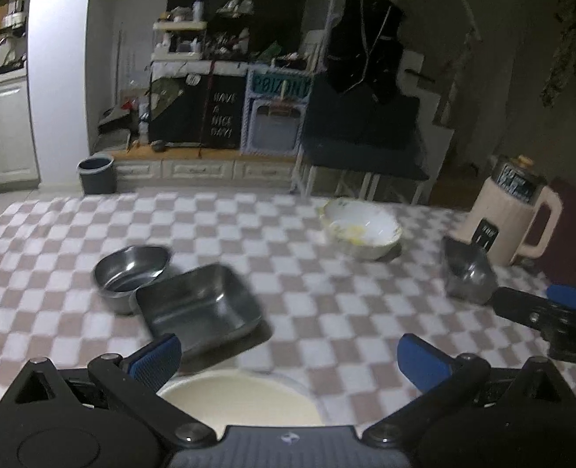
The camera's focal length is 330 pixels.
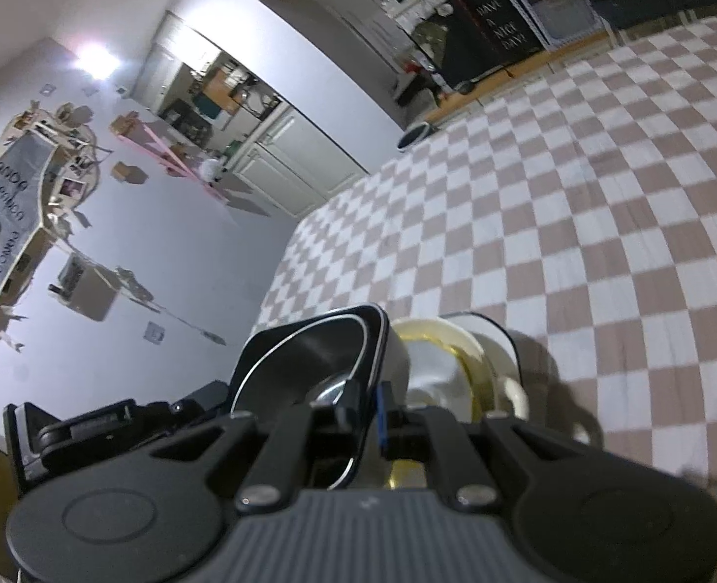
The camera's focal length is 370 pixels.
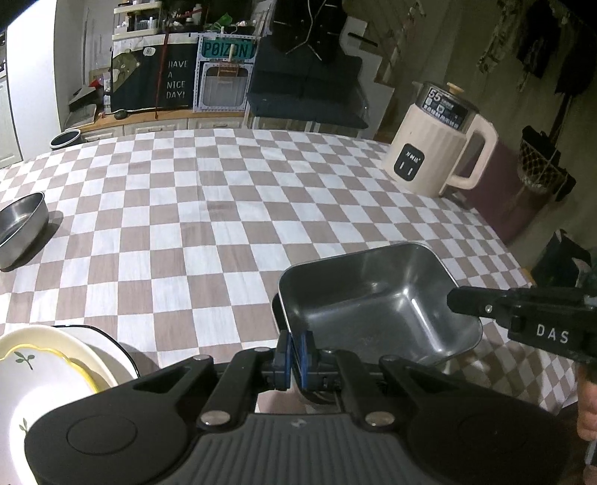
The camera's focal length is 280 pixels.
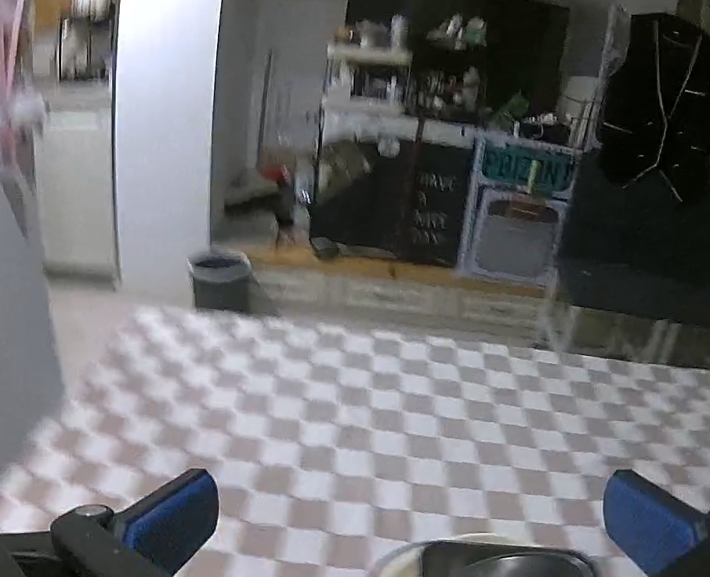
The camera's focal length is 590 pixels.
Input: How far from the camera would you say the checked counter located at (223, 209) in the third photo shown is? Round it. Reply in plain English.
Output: Close to 0.3 m.
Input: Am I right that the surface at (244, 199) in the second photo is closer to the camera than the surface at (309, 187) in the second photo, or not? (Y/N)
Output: Y
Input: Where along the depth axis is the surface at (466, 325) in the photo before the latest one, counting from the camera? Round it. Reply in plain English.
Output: It's 0.2 m away.
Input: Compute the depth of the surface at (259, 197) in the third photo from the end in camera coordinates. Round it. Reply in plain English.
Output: The surface at (259, 197) in the third photo from the end sits about 1.4 m away.
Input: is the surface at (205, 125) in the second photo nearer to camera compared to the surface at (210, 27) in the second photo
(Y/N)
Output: N
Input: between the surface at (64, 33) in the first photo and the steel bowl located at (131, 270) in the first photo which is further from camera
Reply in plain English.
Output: The surface at (64, 33) in the first photo is further away.
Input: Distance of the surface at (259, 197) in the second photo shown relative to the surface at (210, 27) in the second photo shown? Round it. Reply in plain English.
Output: 1.4 m
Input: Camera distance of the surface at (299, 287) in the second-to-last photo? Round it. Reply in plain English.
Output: That's 0.2 m.
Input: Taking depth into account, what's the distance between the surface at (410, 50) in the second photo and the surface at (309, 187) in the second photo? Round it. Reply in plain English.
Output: approx 1.3 m
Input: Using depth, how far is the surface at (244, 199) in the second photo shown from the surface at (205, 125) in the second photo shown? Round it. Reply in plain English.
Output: Somewhere around 2.3 m.
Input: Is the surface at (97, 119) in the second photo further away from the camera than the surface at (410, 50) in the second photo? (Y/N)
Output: N
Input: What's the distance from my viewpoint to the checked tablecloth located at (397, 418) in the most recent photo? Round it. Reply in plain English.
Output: The camera is 0.6 m from the checked tablecloth located at (397, 418) in the most recent photo.
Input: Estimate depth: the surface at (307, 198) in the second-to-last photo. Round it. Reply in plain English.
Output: The surface at (307, 198) in the second-to-last photo sits about 0.4 m away.
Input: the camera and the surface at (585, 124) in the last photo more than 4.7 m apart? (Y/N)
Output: N
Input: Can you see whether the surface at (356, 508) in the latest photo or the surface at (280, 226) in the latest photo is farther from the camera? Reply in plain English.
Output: The surface at (280, 226) in the latest photo, it's more distant.
